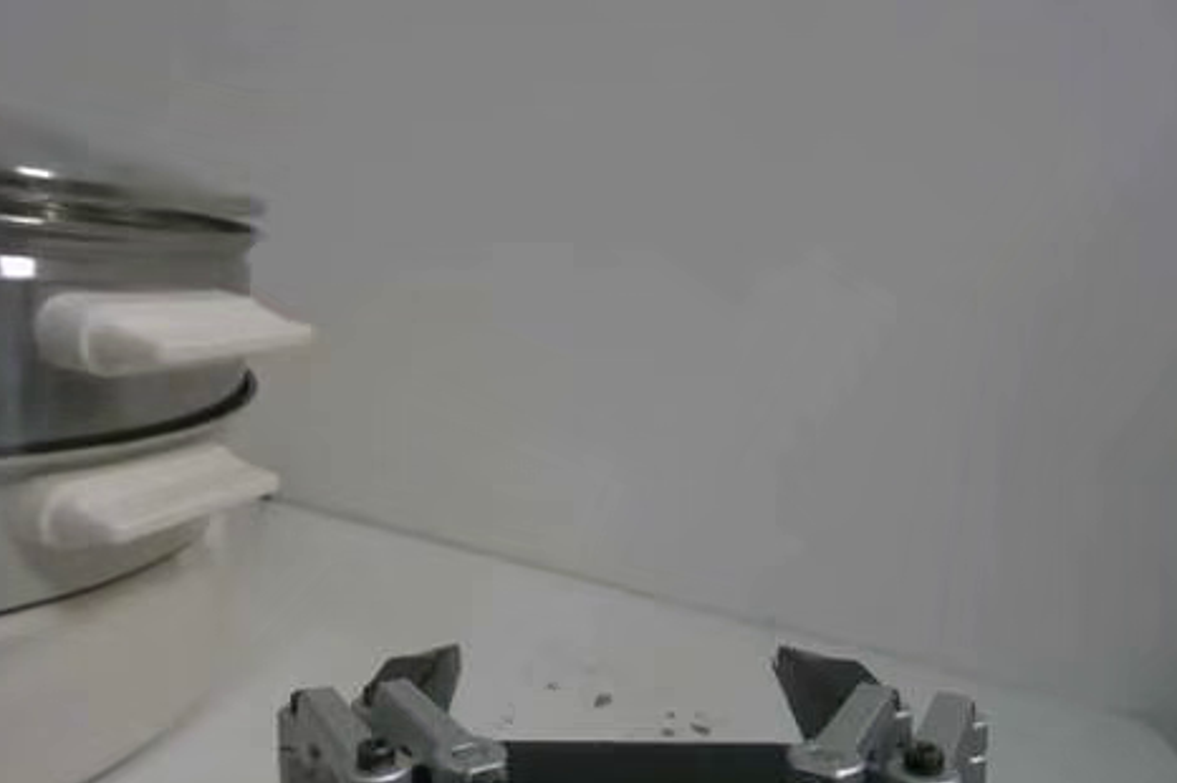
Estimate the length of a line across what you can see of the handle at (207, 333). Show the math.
Real span ≈ 9.3 cm
Endpoints: (36, 333), (311, 333)
Span in the image = 311 - 36 = 275 px
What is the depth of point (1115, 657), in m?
0.531
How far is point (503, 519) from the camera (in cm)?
61.5
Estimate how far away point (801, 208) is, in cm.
51.7
